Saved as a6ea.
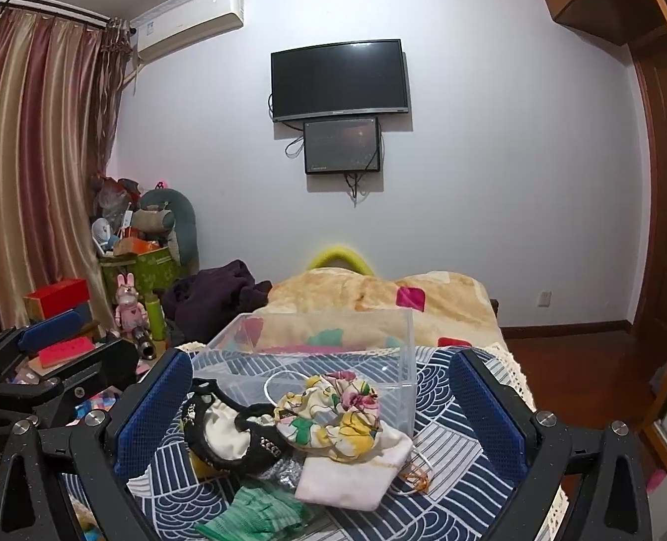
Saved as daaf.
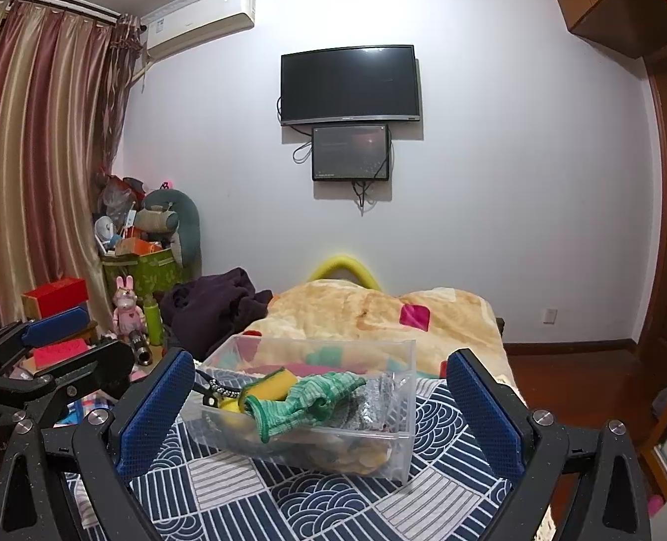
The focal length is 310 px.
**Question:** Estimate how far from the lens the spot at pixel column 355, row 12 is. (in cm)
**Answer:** 131.4 cm

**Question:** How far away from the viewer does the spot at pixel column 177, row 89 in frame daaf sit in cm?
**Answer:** 163.4 cm

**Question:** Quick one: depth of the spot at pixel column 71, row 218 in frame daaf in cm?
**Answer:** 132.0 cm

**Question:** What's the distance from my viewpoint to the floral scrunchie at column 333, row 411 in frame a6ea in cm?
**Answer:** 23.8 cm

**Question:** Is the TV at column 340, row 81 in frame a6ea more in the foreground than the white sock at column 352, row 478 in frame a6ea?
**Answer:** no

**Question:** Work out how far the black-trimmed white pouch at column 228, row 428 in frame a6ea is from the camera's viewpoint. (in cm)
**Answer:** 25.6 cm

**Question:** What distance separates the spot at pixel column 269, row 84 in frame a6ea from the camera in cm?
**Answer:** 153.5 cm

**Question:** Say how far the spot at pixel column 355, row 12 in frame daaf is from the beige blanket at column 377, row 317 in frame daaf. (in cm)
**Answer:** 169.9 cm

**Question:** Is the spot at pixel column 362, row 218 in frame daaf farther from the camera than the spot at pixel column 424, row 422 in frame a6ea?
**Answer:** yes

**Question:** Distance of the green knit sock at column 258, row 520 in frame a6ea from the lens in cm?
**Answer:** 16.9 cm

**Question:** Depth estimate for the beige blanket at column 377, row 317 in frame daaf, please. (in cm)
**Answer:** 83.5 cm

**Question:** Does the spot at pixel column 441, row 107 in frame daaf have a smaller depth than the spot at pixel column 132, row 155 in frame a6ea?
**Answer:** yes

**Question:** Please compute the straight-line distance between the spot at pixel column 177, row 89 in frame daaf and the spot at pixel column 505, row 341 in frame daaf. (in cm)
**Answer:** 268.8 cm

